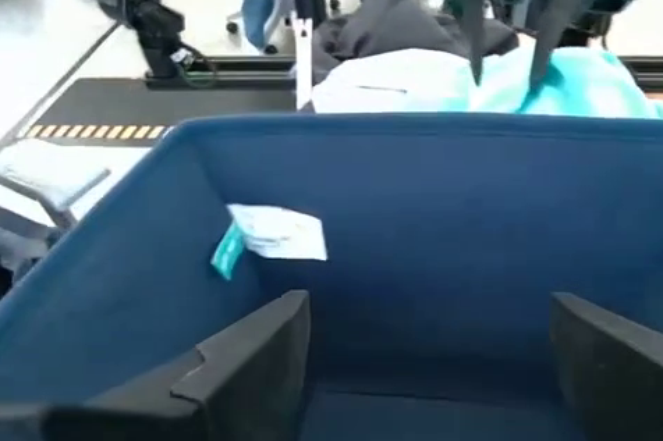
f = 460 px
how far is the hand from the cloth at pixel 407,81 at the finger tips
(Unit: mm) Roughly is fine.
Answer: 407
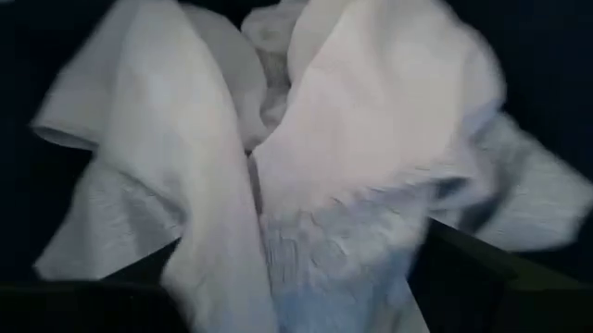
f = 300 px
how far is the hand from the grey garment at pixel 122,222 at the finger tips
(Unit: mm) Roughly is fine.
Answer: 86
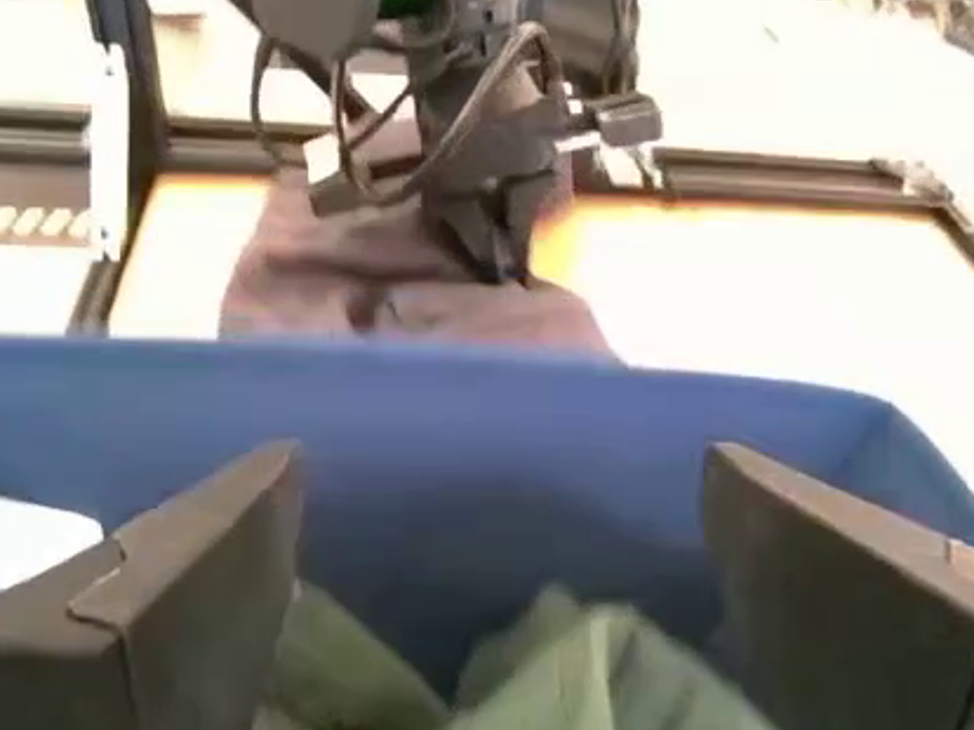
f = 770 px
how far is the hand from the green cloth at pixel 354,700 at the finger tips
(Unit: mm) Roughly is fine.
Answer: 113
